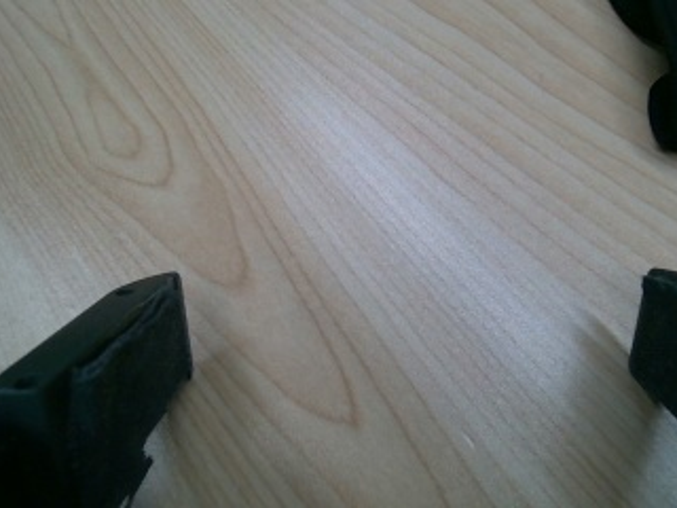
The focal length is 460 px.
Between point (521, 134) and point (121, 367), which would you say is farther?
point (521, 134)

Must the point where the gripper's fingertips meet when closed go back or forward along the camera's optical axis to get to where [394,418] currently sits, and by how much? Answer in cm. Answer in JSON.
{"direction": "back", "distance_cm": 2.1}

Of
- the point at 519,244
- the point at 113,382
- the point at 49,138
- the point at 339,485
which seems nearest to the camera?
the point at 113,382

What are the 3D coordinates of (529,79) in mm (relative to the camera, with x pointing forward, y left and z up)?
(131, -56, 51)

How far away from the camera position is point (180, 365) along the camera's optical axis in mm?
85

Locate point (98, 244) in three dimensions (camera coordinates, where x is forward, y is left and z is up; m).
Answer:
(0.113, 0.057, 0.002)

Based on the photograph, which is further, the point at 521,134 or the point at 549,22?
the point at 549,22

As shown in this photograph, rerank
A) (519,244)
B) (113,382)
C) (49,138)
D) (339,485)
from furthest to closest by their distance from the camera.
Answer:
(49,138)
(519,244)
(339,485)
(113,382)

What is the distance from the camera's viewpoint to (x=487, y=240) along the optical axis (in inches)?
4.25

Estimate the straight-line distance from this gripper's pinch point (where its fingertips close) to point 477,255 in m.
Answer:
0.019

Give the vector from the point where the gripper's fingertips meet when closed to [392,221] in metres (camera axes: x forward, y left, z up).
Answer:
(0.000, 0.003, 0.014)

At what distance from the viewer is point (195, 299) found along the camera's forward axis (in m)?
0.105

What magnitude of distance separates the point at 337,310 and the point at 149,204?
0.055 m

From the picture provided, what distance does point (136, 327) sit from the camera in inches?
2.69

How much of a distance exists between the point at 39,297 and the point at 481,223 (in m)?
0.103

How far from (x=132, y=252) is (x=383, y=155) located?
0.218 feet

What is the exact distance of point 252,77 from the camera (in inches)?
5.36

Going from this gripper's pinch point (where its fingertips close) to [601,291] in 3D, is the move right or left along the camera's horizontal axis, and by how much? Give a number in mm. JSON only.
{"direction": "right", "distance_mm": 44}

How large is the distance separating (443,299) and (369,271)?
1.8cm

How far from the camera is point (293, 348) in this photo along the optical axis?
0.099 meters

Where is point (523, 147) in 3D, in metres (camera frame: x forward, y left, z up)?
(0.120, -0.050, 0.029)

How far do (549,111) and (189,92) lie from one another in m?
0.102

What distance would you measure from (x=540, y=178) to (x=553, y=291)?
31 millimetres

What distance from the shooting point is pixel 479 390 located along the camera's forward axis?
92 millimetres

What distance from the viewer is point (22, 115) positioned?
13.3 cm

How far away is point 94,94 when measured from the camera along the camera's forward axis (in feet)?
0.445

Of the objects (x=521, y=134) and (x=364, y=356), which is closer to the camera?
(x=364, y=356)
